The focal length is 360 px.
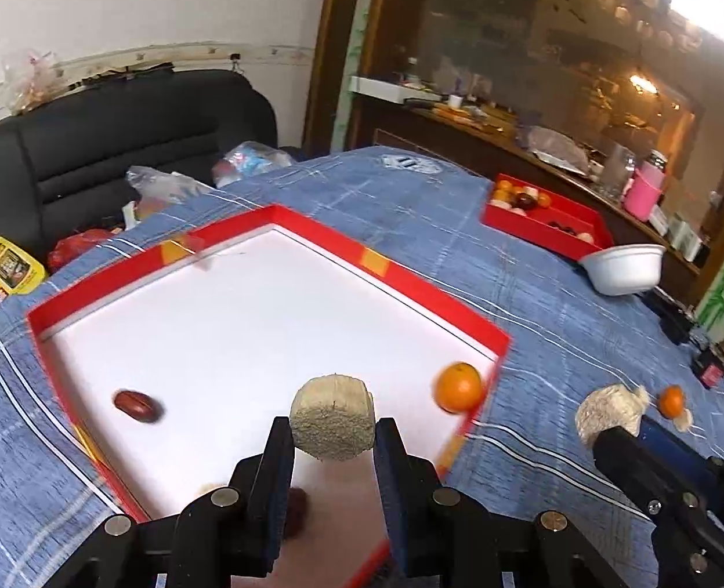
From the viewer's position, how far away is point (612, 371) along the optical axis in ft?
1.024

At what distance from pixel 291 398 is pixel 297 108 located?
1599mm

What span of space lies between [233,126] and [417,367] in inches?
46.21

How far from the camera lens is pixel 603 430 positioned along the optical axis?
0.357 feet

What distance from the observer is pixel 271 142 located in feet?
4.152

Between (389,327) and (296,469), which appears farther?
(389,327)

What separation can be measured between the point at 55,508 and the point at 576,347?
447mm

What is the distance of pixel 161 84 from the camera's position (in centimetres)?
88.5

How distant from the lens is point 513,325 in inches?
12.86

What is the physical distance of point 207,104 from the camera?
3.305 ft

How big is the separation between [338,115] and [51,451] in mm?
1516

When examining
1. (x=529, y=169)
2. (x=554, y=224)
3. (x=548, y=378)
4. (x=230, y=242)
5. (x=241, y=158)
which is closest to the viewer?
(x=548, y=378)

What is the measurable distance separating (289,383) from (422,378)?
0.306 ft

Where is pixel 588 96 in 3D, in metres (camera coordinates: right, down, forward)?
(0.676, -0.602, 0.780)

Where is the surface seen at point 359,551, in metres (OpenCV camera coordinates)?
(0.002, 0.124, 0.142)

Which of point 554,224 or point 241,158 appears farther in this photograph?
point 241,158

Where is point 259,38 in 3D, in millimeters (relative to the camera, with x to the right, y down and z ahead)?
(-388, -1100, 1183)

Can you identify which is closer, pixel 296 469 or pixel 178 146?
pixel 296 469

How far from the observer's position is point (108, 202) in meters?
0.805

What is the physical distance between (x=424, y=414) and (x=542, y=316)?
21.3cm

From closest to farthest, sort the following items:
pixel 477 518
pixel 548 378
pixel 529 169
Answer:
1. pixel 477 518
2. pixel 548 378
3. pixel 529 169

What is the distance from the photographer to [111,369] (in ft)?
0.602

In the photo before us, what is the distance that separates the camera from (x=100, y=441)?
0.146 meters
